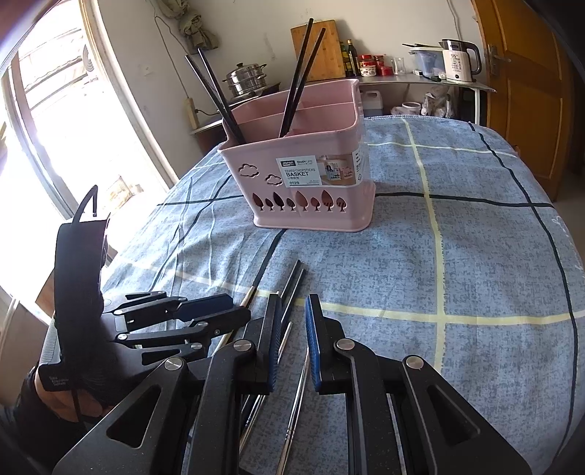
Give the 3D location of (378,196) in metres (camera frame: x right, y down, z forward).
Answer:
(0.105, -0.059, 0.253)

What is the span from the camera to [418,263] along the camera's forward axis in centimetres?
17.4

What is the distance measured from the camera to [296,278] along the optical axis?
8.13 inches

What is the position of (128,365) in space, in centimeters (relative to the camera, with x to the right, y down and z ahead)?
(-8.8, 6.5, 8.5)

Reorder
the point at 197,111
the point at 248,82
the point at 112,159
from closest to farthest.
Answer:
1. the point at 248,82
2. the point at 197,111
3. the point at 112,159

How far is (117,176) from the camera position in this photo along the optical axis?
9.460 ft

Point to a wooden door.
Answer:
(526,91)

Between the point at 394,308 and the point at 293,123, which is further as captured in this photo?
the point at 293,123

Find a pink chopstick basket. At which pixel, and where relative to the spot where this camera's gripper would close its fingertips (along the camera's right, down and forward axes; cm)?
[307,175], offset (1.4, -10.1, 7.2)

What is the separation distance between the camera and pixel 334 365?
2.79 inches

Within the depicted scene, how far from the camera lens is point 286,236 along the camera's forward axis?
25.0 cm

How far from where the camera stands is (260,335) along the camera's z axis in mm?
85

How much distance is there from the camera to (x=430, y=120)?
1.187ft

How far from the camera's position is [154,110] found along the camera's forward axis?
100.1 centimetres

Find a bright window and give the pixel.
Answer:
[55,146]

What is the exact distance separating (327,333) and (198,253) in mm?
234

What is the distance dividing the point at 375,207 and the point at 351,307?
12.4cm

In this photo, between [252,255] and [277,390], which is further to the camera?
[252,255]

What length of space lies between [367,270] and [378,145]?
0.860 ft

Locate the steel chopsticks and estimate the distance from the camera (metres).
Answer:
(298, 396), 0.133 metres

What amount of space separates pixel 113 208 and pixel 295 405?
420.9 centimetres
